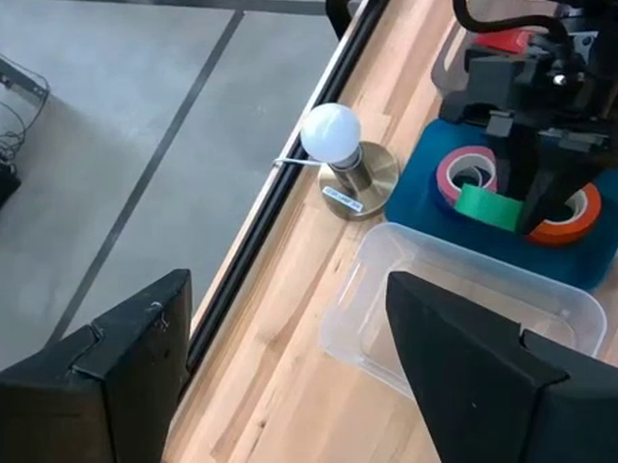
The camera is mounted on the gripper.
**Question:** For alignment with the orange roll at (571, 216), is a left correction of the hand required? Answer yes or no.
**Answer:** no

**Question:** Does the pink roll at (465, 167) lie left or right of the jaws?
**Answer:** right

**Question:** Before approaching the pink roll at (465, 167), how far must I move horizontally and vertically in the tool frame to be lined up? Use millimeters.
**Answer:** right: 203 / down: 43

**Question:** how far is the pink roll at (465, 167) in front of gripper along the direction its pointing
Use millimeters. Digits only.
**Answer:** 337

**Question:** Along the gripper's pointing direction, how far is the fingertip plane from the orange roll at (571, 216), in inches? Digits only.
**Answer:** 10.5

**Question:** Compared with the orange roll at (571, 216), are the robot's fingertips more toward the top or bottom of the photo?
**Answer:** bottom

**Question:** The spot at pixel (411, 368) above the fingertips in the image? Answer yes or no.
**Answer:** no

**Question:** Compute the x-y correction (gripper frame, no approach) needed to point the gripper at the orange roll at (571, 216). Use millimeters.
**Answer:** right: 271 / down: 71

